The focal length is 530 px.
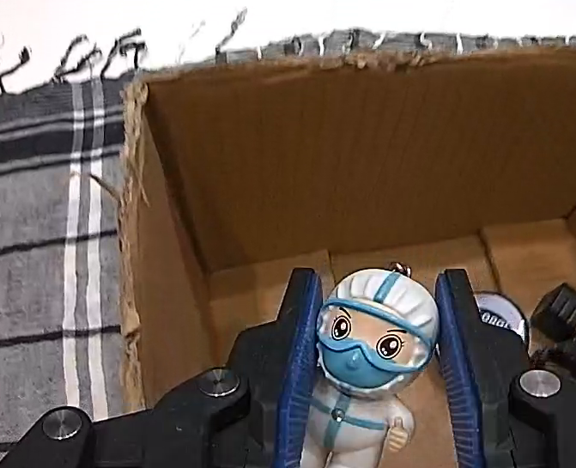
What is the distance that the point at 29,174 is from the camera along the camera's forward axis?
0.327m

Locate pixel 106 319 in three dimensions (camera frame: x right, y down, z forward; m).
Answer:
(-0.101, 0.049, 0.280)

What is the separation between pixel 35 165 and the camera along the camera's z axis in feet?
1.083

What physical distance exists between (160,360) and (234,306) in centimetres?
13.3

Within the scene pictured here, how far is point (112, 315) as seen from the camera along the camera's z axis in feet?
0.925

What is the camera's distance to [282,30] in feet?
1.283

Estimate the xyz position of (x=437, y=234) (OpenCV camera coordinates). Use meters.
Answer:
(0.082, 0.001, 0.284)

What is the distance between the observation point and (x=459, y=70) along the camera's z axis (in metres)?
0.173

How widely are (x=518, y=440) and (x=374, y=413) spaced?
0.038 meters

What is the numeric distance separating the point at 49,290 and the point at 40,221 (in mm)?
48

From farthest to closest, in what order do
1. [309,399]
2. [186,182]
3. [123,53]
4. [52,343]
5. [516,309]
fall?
[123,53], [52,343], [516,309], [186,182], [309,399]

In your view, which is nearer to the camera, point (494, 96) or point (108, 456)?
point (108, 456)

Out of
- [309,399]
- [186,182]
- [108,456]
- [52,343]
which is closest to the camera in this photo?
[108,456]

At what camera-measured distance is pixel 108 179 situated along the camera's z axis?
0.324 meters

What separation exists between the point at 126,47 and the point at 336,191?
0.810 feet

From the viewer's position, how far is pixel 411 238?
0.284 meters

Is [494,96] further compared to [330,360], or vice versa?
[494,96]

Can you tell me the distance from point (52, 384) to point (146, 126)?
0.175 meters

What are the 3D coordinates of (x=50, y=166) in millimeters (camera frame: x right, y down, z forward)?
(-162, -40, 329)

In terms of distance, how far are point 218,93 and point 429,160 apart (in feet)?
0.327

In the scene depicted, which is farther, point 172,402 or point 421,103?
point 421,103

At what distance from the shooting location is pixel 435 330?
0.104m

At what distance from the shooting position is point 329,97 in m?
0.178
